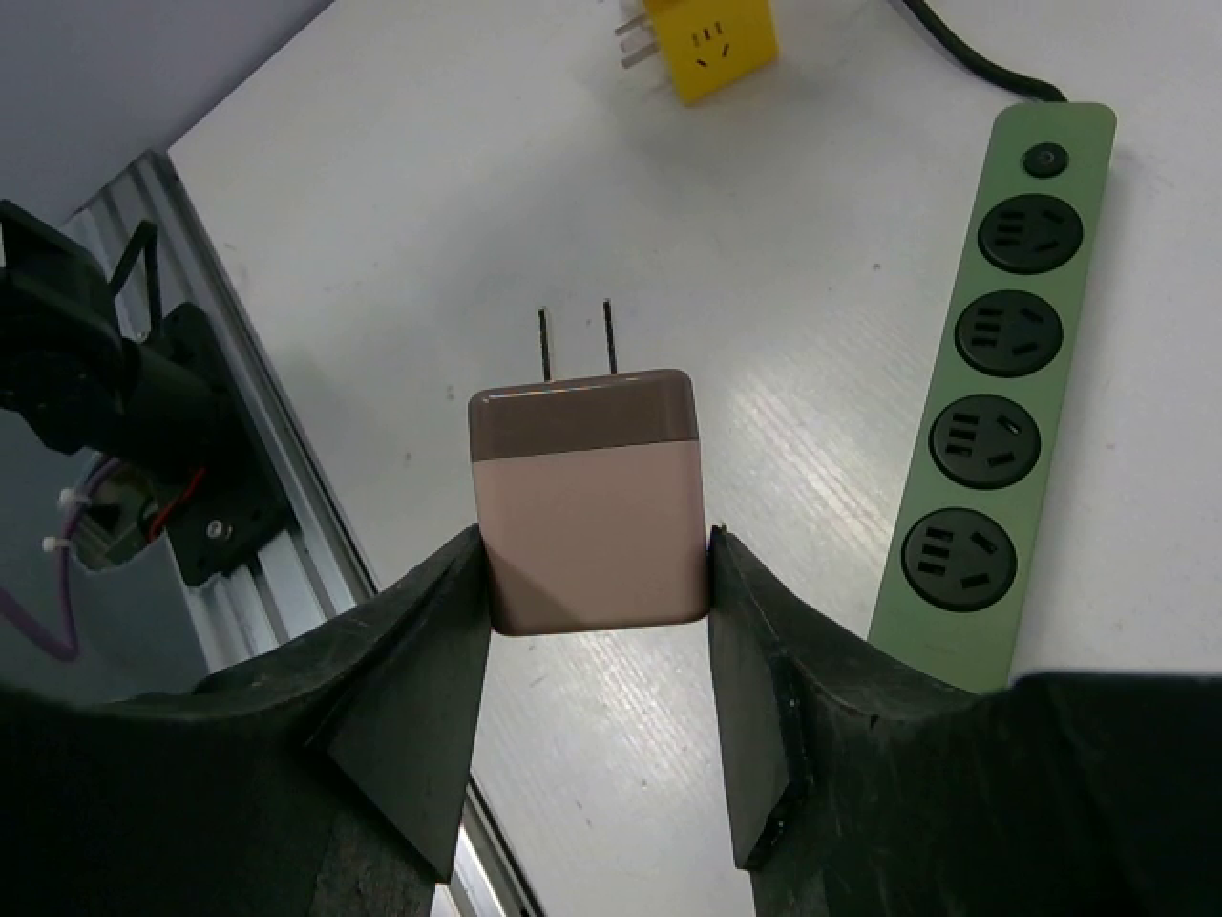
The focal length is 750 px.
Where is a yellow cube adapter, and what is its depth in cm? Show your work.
Position in the image: (711, 42)
Edge pixels: (625, 51), (778, 51)
Size in pixels = 778 - 625 = 153 px
True size ≈ 8.5 cm
Depth = focal length * true size / size in pixels = 750 * 8.5 / 153 = 41.7 cm
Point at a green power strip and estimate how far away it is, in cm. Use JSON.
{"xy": [948, 610], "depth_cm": 25.4}
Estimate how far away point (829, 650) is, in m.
0.087
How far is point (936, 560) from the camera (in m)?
0.260
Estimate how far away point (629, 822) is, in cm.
29.3
